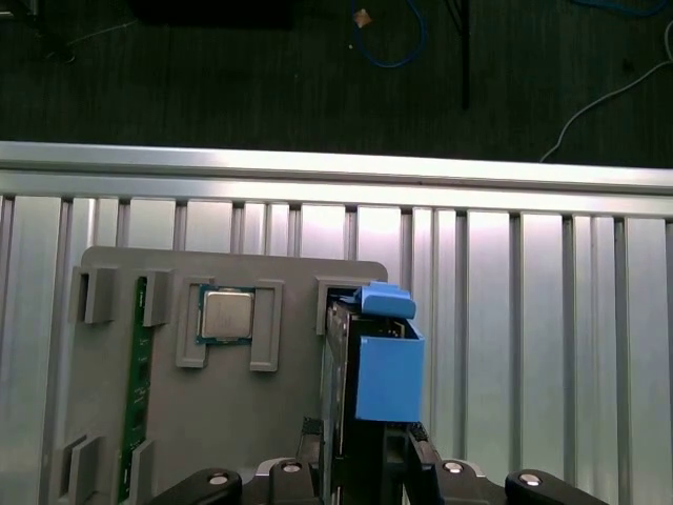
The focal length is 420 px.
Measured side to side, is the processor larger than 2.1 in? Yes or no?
No.

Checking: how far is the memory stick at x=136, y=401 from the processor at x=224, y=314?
2.9 in.

